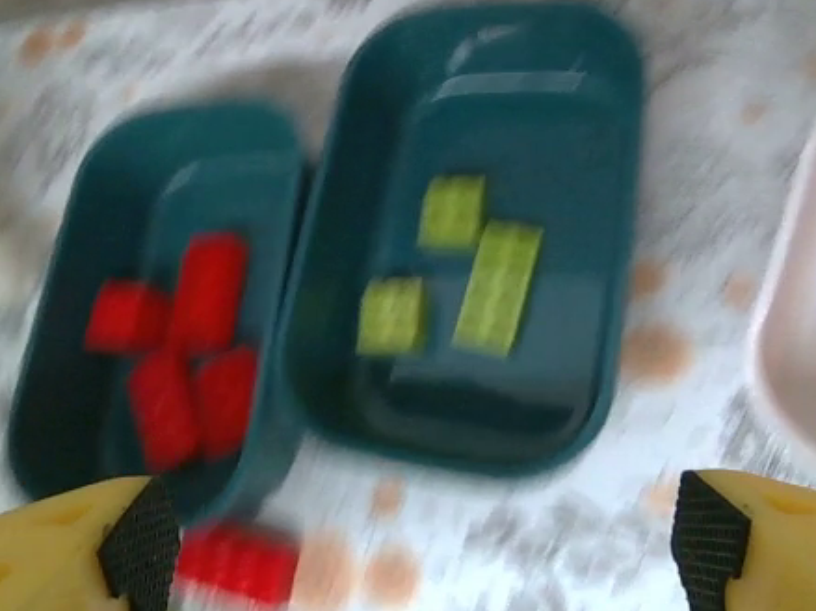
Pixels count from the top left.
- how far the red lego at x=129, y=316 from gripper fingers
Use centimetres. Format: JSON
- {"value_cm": 37.9}
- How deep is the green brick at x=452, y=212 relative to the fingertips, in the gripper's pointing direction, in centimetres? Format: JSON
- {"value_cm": 29.9}
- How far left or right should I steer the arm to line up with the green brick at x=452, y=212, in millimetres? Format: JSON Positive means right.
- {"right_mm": 20}
